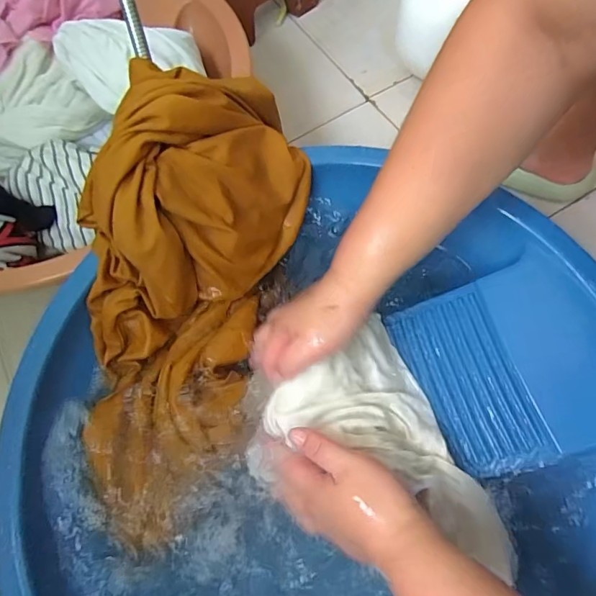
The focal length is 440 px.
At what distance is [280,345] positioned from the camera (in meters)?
0.352

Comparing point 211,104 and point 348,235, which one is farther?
point 211,104

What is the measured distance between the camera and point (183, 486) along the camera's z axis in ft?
1.143

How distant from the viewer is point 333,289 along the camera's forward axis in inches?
12.92

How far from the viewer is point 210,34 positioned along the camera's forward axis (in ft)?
1.792

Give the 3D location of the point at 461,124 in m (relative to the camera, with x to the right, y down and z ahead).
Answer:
(0.104, -0.111, 0.279)

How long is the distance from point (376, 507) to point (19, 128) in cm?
52.2

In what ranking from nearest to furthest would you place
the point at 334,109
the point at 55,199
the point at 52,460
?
the point at 52,460, the point at 55,199, the point at 334,109

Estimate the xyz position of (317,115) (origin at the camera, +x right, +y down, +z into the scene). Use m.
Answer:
(0.030, -0.274, 0.654)

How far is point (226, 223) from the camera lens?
37.3cm

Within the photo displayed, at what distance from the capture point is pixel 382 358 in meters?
0.386

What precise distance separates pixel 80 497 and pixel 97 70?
417 mm

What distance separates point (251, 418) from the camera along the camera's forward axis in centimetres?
37.7

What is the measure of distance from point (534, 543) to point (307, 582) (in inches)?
6.94

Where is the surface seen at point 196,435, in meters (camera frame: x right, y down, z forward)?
(-0.085, 0.115, 0.364)

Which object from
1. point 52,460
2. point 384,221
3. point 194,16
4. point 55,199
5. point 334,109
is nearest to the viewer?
point 384,221

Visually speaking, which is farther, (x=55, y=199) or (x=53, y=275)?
(x=55, y=199)

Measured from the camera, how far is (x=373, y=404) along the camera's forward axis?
36.0cm

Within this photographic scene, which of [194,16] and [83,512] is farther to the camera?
[194,16]

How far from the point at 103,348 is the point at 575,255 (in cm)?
41.8

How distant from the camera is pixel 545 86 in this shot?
0.261 metres

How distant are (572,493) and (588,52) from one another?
11.85 inches

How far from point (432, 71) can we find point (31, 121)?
43.2cm
